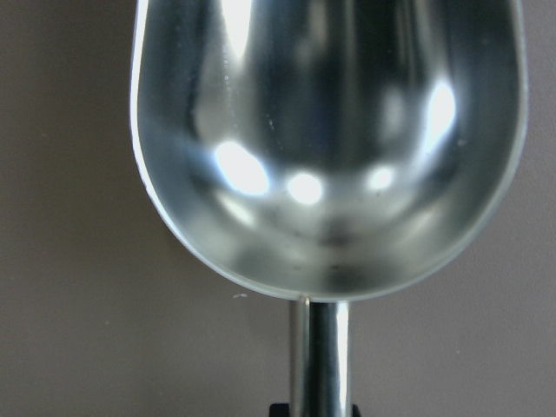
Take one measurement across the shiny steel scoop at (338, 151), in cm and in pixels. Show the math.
Actual size ≈ 12.4 cm
Edges: (135, 151), (519, 151)
Apparent size = 519 - 135 = 384 px
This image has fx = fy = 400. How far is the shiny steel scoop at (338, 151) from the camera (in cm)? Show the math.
Distance from the camera = focal length · actual size / apparent size = 400 · 12.4 / 384 = 12.9 cm
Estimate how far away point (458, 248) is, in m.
0.12
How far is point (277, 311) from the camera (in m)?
0.17
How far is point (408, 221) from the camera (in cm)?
13.0
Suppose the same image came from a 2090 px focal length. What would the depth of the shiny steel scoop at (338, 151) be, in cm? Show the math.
Distance from the camera = focal length · actual size / apparent size = 2090 · 12.4 / 384 = 67.5 cm
